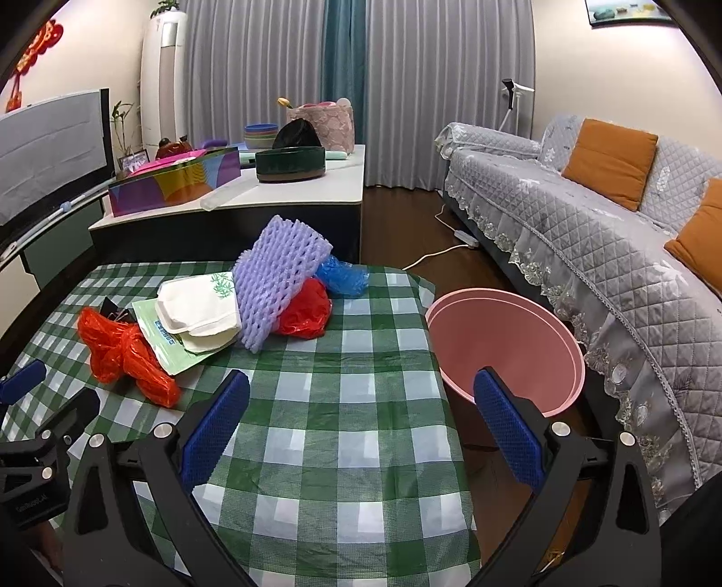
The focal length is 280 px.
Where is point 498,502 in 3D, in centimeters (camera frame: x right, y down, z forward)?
(26.1, 39.2, 36.9)

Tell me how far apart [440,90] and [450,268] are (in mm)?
1629

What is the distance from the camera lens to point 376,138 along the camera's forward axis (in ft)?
6.344

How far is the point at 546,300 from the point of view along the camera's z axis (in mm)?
655

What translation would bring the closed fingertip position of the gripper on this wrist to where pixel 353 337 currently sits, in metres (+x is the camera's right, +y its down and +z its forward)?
(-0.009, 0.007, 0.165)

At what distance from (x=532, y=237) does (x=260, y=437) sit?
2.768 feet

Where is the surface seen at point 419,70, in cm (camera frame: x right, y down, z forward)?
(45.0, -173.3, 157.2)

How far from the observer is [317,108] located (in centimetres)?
74.6

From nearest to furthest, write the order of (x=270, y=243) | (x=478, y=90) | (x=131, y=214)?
1. (x=270, y=243)
2. (x=131, y=214)
3. (x=478, y=90)

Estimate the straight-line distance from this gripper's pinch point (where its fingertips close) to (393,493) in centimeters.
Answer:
11.0

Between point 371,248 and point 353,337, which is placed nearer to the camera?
point 353,337

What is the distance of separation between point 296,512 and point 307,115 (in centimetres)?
97.4

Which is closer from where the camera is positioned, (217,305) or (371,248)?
(217,305)

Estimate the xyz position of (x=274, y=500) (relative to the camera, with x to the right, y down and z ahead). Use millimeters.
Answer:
(-62, 146, 151)

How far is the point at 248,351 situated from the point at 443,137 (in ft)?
5.874

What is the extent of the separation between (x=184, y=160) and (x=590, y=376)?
994 millimetres

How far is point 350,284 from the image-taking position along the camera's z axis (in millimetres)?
343

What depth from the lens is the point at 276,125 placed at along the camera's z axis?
2.640ft

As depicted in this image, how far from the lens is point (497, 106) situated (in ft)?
5.451

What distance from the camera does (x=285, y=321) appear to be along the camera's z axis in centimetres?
28.0

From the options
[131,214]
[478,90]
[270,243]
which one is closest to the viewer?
[270,243]

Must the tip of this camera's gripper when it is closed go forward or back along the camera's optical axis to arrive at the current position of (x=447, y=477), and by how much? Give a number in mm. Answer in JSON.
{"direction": "forward", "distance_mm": 38}

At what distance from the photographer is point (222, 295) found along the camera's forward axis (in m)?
0.268

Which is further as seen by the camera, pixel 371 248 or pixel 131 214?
pixel 371 248

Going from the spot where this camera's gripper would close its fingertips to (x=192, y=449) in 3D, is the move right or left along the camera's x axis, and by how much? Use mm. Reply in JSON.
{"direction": "left", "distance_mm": 48}

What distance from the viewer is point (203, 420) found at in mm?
69

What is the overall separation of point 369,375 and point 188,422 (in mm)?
199
